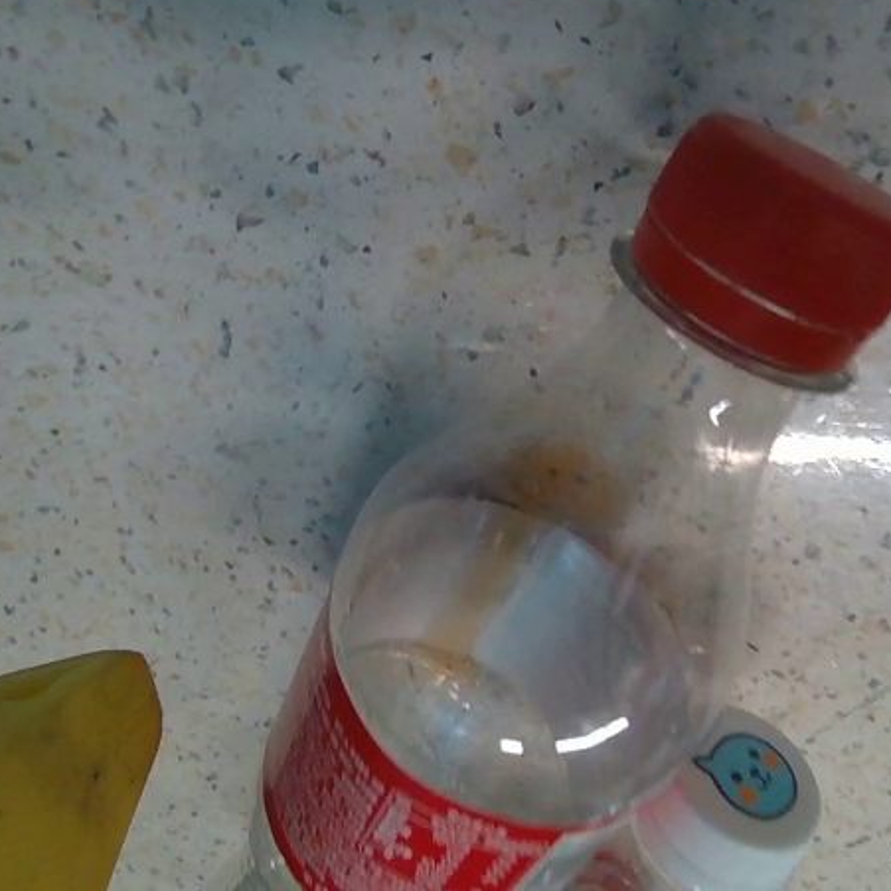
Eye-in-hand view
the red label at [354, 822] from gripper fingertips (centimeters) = 3.9
